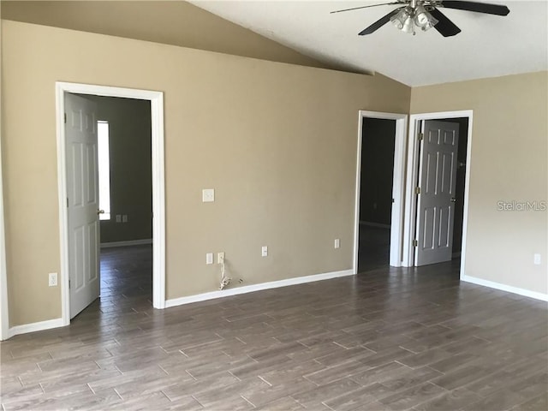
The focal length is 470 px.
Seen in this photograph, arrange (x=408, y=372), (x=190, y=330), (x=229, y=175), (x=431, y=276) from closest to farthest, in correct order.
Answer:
(x=408, y=372) < (x=190, y=330) < (x=229, y=175) < (x=431, y=276)

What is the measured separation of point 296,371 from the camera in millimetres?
3311

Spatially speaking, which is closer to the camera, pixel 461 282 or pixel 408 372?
pixel 408 372

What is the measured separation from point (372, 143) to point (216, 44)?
6.03 m

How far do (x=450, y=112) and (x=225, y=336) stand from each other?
3978 millimetres

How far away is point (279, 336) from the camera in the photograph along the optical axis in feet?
12.9

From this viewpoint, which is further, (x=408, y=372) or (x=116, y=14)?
(x=116, y=14)

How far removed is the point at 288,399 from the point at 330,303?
2015 millimetres

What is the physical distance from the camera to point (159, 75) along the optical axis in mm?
4375

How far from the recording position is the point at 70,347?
12.0 ft

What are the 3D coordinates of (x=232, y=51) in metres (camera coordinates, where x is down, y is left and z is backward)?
(-1.74, 0.47, -5.31)

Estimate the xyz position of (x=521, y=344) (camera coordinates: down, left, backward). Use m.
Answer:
(1.15, -2.04, -3.87)

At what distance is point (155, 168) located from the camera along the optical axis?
447 cm

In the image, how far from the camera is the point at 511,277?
5395mm

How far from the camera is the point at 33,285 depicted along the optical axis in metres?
3.91

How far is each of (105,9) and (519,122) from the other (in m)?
4.55

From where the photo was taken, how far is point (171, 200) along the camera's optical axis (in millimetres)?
4570

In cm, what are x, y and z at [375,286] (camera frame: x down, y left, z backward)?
(96, -120, -554)

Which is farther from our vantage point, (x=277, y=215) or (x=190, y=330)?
(x=277, y=215)

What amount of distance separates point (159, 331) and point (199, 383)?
1016 millimetres

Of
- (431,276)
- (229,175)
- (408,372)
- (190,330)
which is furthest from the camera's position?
(431,276)

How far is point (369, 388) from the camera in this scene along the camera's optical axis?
121 inches

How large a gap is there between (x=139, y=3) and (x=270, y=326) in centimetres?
346
